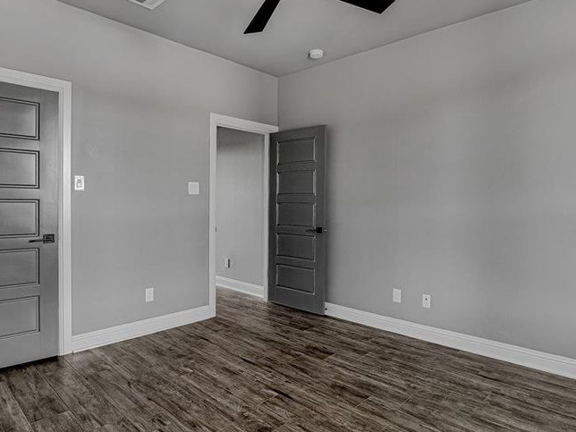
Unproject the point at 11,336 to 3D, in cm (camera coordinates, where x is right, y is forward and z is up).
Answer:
(-215, 303, -94)

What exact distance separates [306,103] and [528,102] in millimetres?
2435

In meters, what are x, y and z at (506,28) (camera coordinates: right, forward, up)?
(1.85, 3.34, 1.59)

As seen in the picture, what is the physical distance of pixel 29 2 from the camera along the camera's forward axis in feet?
10.1

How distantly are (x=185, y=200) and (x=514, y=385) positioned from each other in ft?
10.9

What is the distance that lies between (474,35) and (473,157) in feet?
3.59

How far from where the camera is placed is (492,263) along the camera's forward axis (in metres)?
3.45

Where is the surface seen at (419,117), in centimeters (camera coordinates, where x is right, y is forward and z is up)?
(129, 389, 97)

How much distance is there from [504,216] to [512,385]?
1.33m

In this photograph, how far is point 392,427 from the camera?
236 centimetres

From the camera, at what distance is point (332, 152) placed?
4.64 meters

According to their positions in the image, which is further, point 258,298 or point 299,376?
point 258,298

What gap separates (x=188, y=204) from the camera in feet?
13.8

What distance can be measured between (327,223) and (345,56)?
1915 mm

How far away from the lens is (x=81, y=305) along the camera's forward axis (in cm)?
342

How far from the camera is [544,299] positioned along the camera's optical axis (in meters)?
3.19

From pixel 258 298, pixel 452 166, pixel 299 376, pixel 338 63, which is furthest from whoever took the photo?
pixel 258 298

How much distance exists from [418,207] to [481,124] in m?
0.94

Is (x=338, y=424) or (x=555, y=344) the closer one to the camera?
(x=338, y=424)

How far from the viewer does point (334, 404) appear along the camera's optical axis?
8.52 feet

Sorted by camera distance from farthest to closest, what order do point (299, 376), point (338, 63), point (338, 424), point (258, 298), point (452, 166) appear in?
point (258, 298), point (338, 63), point (452, 166), point (299, 376), point (338, 424)

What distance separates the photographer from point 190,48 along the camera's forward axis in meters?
4.20

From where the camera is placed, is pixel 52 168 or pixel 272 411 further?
pixel 52 168
